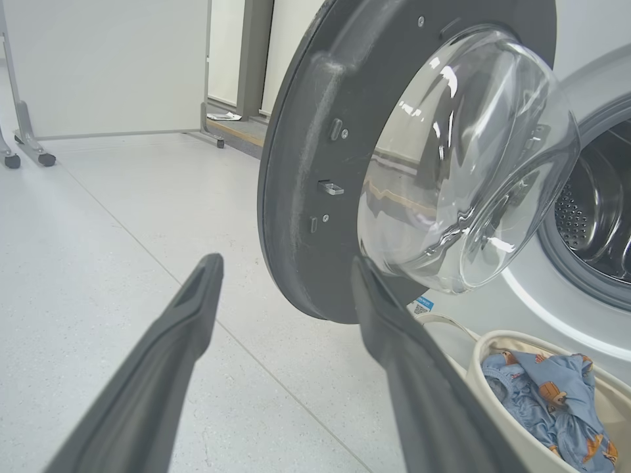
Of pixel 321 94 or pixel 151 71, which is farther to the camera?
pixel 151 71

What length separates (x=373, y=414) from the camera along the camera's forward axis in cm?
65.4

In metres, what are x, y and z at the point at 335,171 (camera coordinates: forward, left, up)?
(0.245, -0.016, 0.049)

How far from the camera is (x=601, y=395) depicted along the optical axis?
55.7cm

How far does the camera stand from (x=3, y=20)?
47.96 inches

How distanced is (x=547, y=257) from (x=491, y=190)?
1.291 feet

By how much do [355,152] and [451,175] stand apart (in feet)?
0.321

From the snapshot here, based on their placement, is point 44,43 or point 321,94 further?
point 44,43

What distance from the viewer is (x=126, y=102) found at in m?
1.733

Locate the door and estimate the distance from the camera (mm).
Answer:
(299, 198), 239 mm

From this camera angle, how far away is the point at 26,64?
1.342 metres

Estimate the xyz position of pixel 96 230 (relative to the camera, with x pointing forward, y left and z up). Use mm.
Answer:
(1048, 740, 20)

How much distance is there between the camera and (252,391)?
25.54 inches

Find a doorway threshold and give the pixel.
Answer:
(233,128)

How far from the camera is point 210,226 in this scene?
1188mm

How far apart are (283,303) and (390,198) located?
2.170 feet

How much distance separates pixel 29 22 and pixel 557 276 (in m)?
2.104

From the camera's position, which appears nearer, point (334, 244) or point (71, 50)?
point (334, 244)

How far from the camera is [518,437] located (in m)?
0.423
